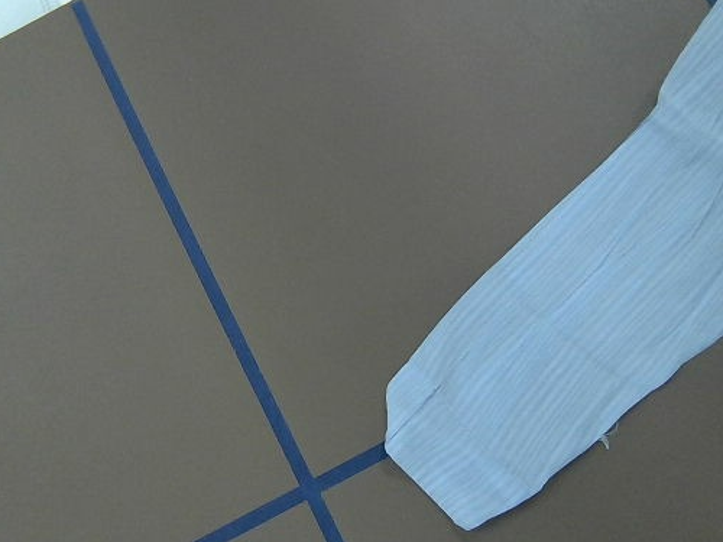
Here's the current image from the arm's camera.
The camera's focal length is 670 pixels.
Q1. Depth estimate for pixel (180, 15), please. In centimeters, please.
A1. Somewhere near 50.2 cm.

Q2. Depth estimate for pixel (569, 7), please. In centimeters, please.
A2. Somewhere near 48.8 cm.

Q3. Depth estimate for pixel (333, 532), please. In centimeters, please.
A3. Somewhere near 42.1 cm.

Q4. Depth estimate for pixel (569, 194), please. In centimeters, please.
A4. Somewhere near 46.0 cm.

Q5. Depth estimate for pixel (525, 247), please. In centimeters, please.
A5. Somewhere near 45.3 cm.

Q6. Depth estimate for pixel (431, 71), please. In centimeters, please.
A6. Somewhere near 48.3 cm.

